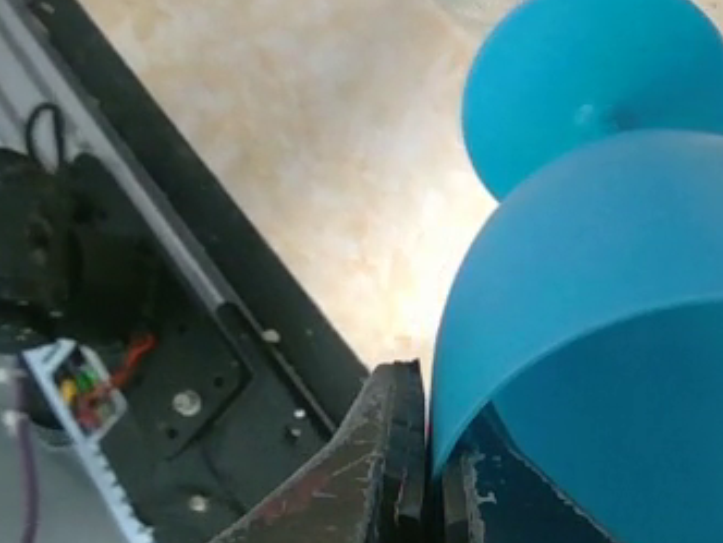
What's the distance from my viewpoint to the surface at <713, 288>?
Approximately 93 mm.

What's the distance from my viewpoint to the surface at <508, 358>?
Approximately 101 mm.

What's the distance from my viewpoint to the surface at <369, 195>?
Approximately 501 mm.

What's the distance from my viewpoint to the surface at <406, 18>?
Approximately 509 mm.

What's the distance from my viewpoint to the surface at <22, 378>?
Approximately 600 mm.

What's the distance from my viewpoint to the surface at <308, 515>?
Approximately 87 mm.

